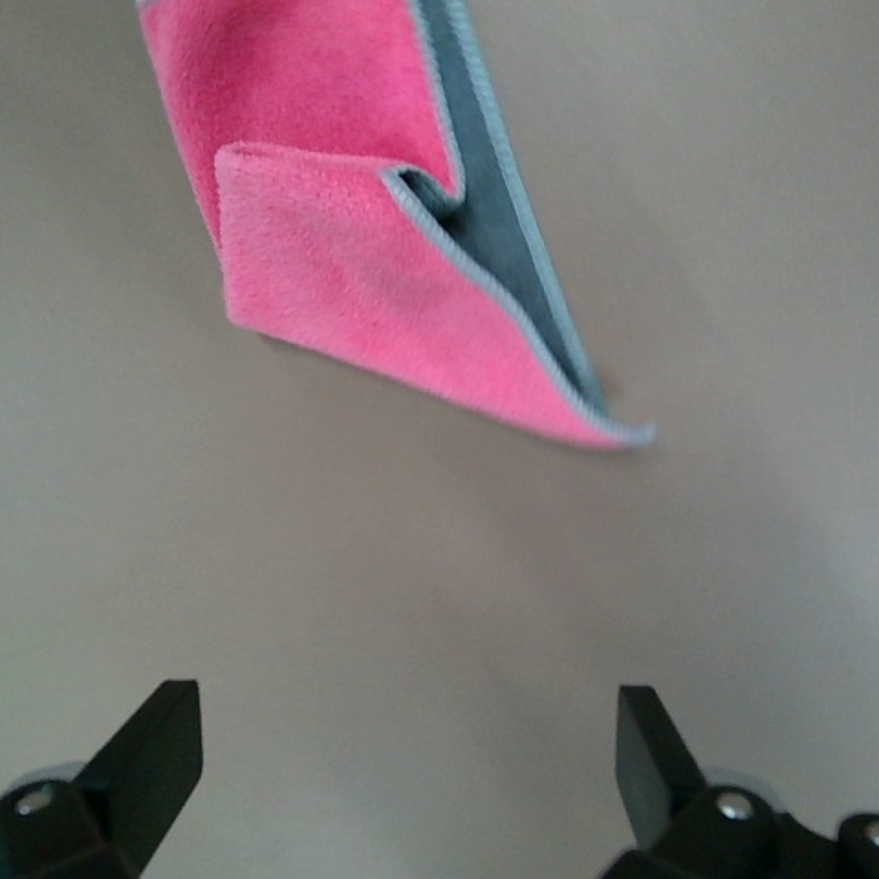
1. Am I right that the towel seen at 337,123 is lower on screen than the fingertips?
nope
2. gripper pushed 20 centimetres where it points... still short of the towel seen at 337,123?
nope
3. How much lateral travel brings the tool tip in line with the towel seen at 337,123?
left: 4 centimetres
